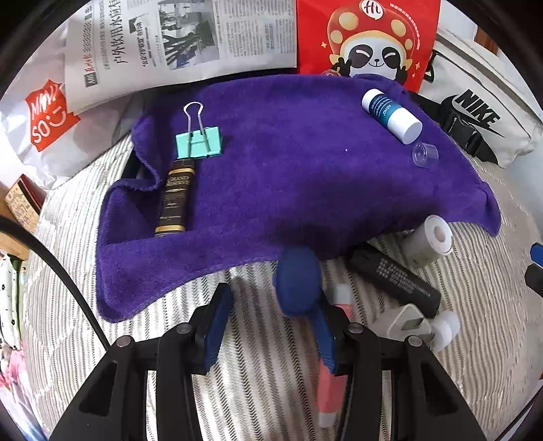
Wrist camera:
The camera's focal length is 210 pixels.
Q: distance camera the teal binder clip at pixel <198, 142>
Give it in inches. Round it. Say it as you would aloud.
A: seven inches
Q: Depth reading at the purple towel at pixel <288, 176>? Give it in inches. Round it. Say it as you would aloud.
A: six inches
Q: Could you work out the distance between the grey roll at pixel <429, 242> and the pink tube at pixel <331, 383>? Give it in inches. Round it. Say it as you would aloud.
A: four inches
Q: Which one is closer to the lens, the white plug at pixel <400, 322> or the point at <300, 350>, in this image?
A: the white plug at pixel <400, 322>
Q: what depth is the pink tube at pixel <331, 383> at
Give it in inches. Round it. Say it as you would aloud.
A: three inches
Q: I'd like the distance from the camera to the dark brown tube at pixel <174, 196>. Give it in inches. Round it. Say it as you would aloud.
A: six inches
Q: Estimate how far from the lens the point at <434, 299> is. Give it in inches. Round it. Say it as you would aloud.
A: four inches
